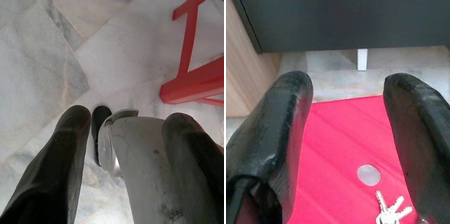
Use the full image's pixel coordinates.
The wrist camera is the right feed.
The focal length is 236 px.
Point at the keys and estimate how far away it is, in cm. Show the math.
Location: (390, 214)
Edges: (380, 211), (411, 211)
Apparent size = 411 − 380 = 31 px
Real size ≈ 3.9 cm
Distance from the camera = focal length × real size / apparent size = 236 × 3.9 / 31 = 29.7 cm
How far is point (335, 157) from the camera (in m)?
0.35
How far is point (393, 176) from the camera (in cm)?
32.8
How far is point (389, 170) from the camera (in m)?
0.33
